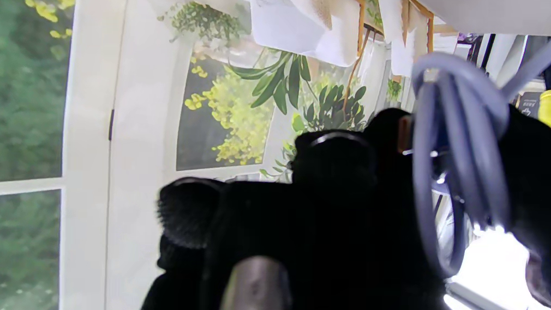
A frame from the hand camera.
the surface at (150, 178) distance to camera:
441 millimeters
estimated depth of the surface at (6, 266):
348 millimeters
point-to-point distance the surface at (58, 291)–the surface at (31, 307):
27 millimeters
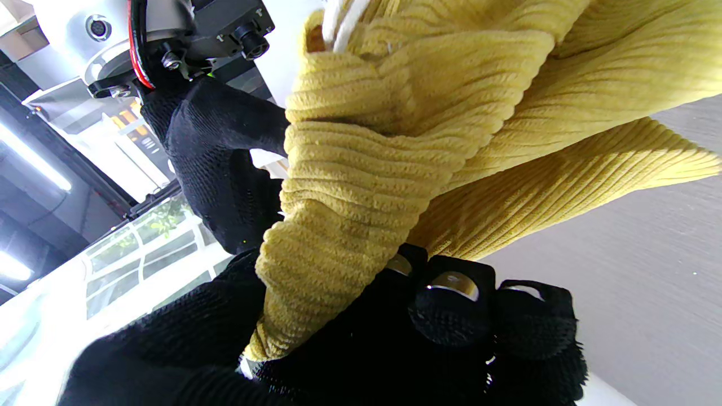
the surface at (172, 144) distance to camera:
172 millimeters
estimated depth of the surface at (444, 334):
85 millimeters
point-to-point distance the surface at (35, 243)–the surface at (444, 334):
4178 millimeters
